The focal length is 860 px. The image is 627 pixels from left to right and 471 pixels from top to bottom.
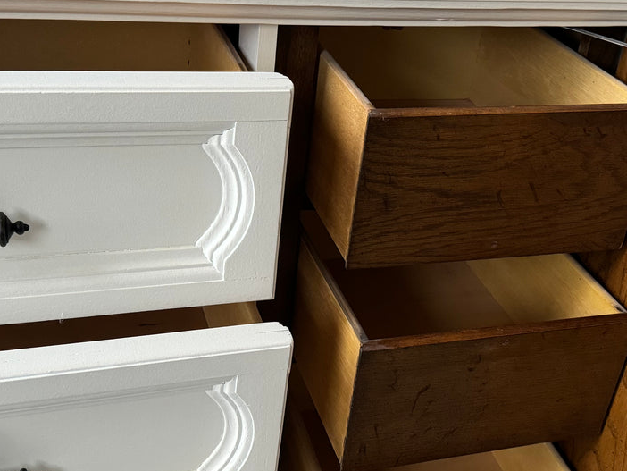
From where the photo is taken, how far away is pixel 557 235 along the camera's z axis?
2.43 ft

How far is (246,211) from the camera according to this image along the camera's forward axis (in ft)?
2.09

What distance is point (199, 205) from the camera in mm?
639

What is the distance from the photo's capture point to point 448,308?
101cm

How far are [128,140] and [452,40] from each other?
1.73 feet

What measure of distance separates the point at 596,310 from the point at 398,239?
0.27 m

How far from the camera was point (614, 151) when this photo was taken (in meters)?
0.71

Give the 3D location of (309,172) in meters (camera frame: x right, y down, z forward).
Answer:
(0.00, -0.06, 0.78)

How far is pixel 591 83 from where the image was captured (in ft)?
2.56

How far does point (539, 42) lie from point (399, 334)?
349 millimetres

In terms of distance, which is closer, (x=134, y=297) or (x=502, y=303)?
(x=134, y=297)

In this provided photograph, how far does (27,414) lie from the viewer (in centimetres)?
63

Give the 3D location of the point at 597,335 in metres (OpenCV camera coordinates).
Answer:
(0.26, 0.09, 0.77)

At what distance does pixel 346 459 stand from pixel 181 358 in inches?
8.4

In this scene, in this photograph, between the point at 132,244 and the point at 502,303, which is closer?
the point at 132,244

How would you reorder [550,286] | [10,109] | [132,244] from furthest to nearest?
[550,286], [132,244], [10,109]

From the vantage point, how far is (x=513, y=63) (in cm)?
92

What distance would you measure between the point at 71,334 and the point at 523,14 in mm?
513

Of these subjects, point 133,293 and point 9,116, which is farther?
point 133,293

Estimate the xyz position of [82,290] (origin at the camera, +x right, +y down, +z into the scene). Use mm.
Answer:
(-170, 41, 637)

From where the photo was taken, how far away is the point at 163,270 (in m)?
0.65

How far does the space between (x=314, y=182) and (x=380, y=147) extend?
14 centimetres

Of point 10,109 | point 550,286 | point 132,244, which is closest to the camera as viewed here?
point 10,109
